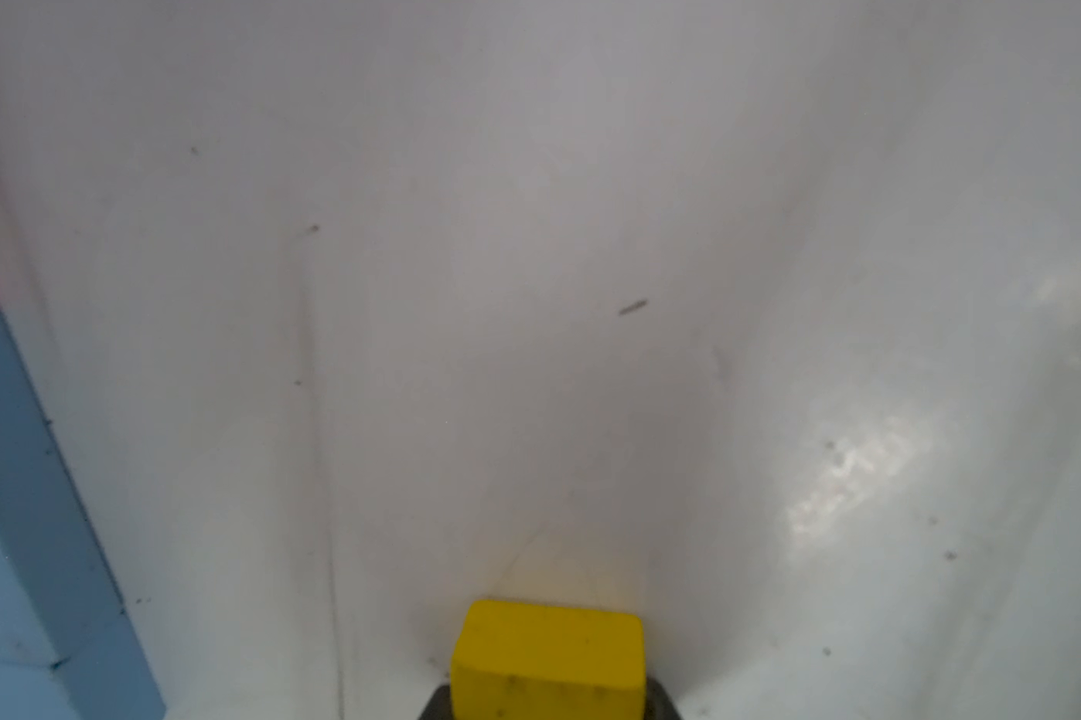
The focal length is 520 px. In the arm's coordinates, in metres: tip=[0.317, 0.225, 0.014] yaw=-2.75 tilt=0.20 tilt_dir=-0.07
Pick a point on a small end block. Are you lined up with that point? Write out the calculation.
Small end block: pixel (548, 660)
Spot straight below the gripper: (548, 719)
Gap right in the picture ≈ 0.000 m
Gap up in the picture ≈ 0.019 m
Picture right, in the arm's axes = (cos(yaw), sin(yaw)) = (cos(-2.75), sin(-2.75)) = (-0.924, -0.382)
Picture up, in the arm's axes = (-sin(yaw), cos(yaw)) = (0.382, -0.924)
Move = gap right × picture right + gap up × picture up = 0.000 × (-0.924, -0.382) + 0.019 × (0.382, -0.924) = (0.007, -0.018) m
Target = tip + move = (0.317, 0.225) + (0.007, -0.018) = (0.324, 0.207) m
Distance to move = √(0.007² + (-0.018)²) = 0.019 m
Lined up (within 0.02 m)? 0.019 < 0.02, so yes
